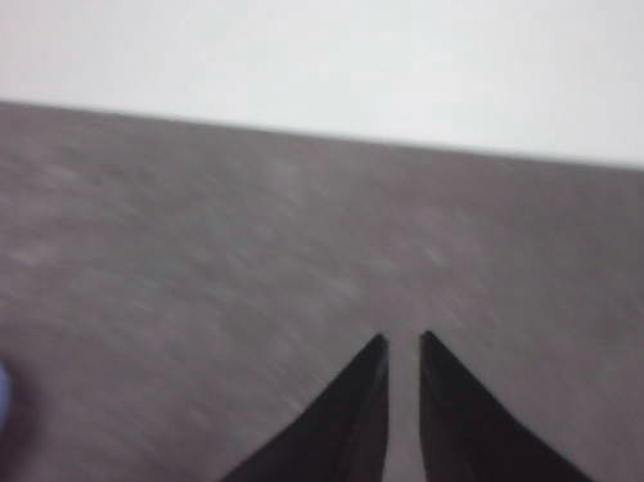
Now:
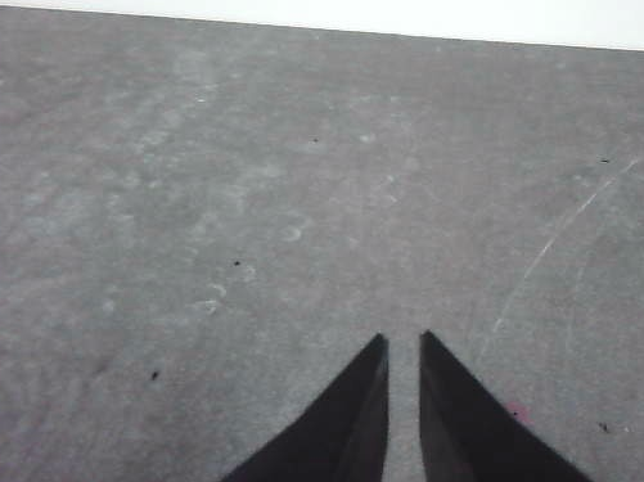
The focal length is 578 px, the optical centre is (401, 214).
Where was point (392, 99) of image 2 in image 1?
[454, 213]
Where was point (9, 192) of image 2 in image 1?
[112, 296]
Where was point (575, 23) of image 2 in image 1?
[631, 143]
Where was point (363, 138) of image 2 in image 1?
[426, 253]
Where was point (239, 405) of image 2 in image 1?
out of view
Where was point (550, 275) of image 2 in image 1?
[607, 412]
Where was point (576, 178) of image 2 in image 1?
[632, 305]
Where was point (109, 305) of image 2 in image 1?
[197, 417]
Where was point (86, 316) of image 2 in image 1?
[177, 427]
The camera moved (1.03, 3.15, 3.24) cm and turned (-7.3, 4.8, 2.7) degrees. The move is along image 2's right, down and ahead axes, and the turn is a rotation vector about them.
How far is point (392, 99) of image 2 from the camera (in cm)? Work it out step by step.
Match in image 1: (454, 213)
Lens distortion: small
Without the rotation = (454, 213) rotated by (7.3, -4.8, -2.7) degrees = (404, 138)
Shift in y = 138 - 99 = 39 px
Pixels from centre = 138 - 214 = -76 px
Depth = (focal length * move down - pixels from centre * move ahead) / shift = (578 * 3.15 - (-76) * 3.24) / 39 = (1820.7 - (-246.24)) / 39 = 2066.94 / 39 = 53.0 cm
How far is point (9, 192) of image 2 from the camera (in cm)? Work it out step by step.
Match in image 1: (112, 296)
Lens distortion: small
Without the rotation = (112, 296) rotated by (7.3, -4.8, -2.7) degrees = (55, 239)
Shift in y = 239 - 192 = 47 px
Pixels from centre = 239 - 214 = 25 px
Depth = (focal length * move down - pixels from centre * move ahead) / shift = (578 * 3.15 - 25 * 3.24) / 47 = (1820.7 - 81) / 47 = 1739.7 / 47 = 37.0 cm
